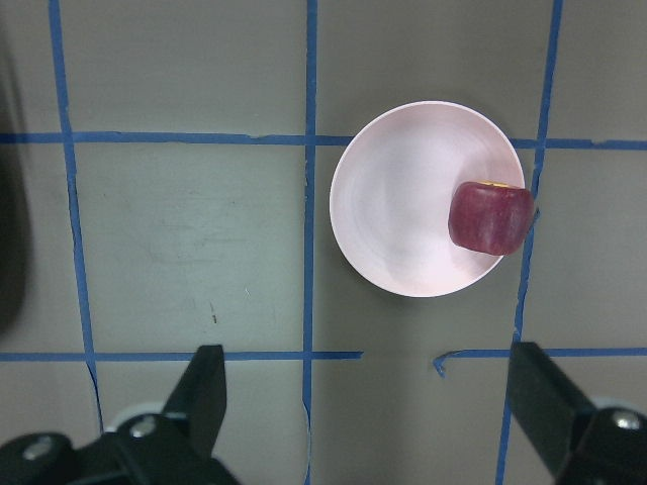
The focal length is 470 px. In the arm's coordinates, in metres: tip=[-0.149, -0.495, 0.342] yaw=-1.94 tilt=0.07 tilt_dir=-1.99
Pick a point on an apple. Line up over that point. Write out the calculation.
Apple: at (490, 212)
Going straight down, the gripper lands at: (327, 213)
Offset right in the image ≈ 0.146 m
Offset up in the image ≈ 0.005 m
Image right, in the arm's axes = (cos(yaw), sin(yaw)) = (cos(-1.94), sin(-1.94)) = (-0.361, -0.933)
Image up, in the arm's axes = (-sin(yaw), cos(yaw)) = (0.933, -0.361)
Move = offset right × image right + offset up × image up = 0.146 × (-0.361, -0.933) + 0.005 × (0.933, -0.361) = (-0.048, -0.138) m
New position = tip + move = (-0.149, -0.495) + (-0.048, -0.138) = (-0.197, -0.633) m
Length of the move = √((-0.048)² + (-0.138)²) = 0.146 m
Lined up before the move (within 0.02 m)? 0.146 ≥ 0.02, so no
